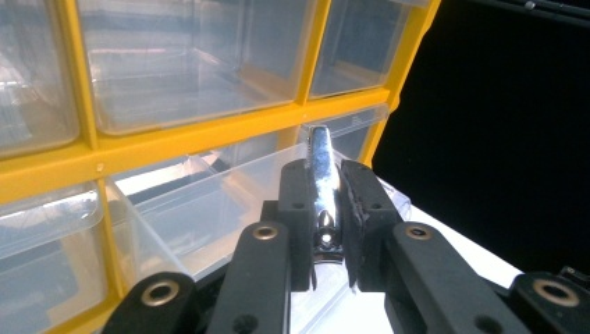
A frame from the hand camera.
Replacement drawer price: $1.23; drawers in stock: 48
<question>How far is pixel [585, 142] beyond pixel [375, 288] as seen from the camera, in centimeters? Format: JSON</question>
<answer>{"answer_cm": 68.5}</answer>
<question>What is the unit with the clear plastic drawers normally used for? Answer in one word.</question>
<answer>storage</answer>
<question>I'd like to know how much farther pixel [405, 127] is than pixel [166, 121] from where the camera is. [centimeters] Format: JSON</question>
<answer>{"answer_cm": 91.1}</answer>
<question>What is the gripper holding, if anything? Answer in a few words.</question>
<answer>a small shiny metal object</answer>
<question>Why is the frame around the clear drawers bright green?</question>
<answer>The frame around the clear drawers is yellow, not green.</answer>
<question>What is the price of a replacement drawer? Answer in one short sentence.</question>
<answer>A replacement drawer costs $1.23.</answer>
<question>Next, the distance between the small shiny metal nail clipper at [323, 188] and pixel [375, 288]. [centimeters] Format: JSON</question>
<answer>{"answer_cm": 3.4}</answer>
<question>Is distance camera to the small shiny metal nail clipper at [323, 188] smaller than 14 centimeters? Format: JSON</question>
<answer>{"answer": true}</answer>
